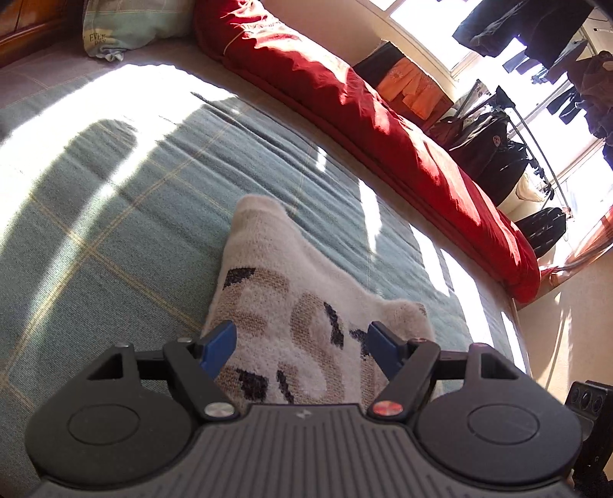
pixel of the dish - not found
